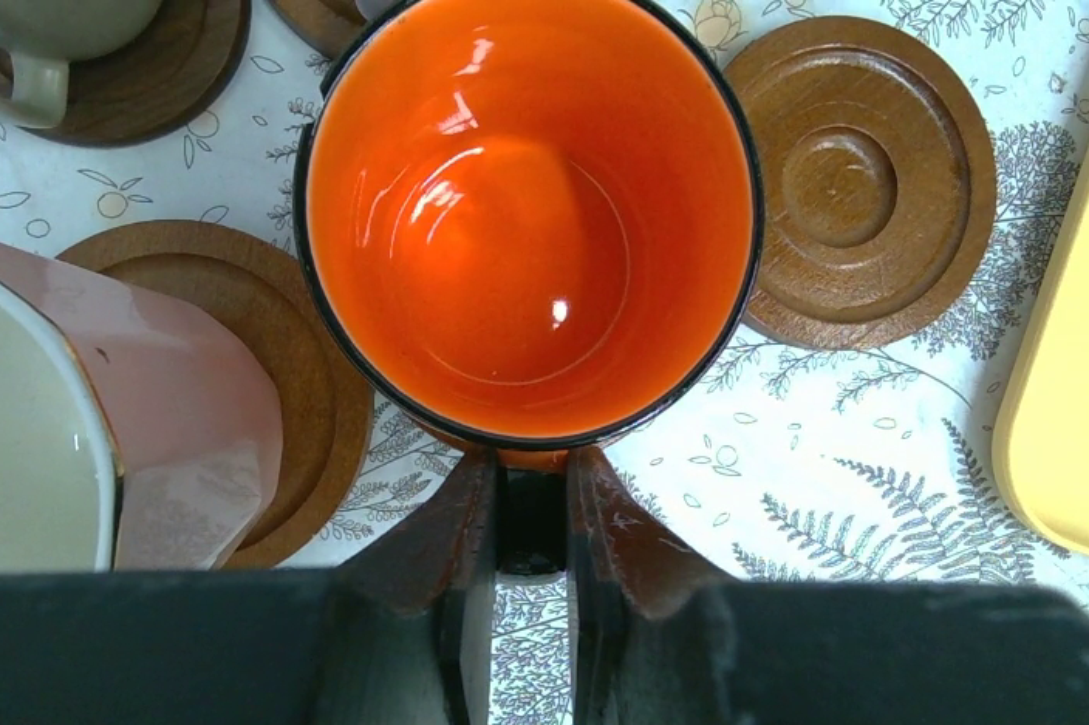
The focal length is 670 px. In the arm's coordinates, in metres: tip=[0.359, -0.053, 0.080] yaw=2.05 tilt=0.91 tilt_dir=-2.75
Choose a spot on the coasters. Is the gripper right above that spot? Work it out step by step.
Coasters: at (867, 178)
Spot straight below the gripper: (541, 461)
Gap right in the image ≈ 0.116 m
Gap up in the image ≈ 0.089 m
Image right, in the arm's axes = (cos(yaw), sin(yaw)) = (cos(2.05), sin(2.05)) = (-0.461, 0.887)
Image up, in the arm's axes = (-sin(yaw), cos(yaw)) = (-0.887, -0.461)
Move = gap right × image right + gap up × image up = 0.116 × (-0.461, 0.887) + 0.089 × (-0.887, -0.461) = (-0.132, 0.062) m
Goal = tip + move = (0.359, -0.053) + (-0.132, 0.062) = (0.227, 0.009) m
Distance to move = √((-0.132)² + 0.062²) = 0.146 m
Lined up (within 0.02 m)? 0.146 ≥ 0.02, so no
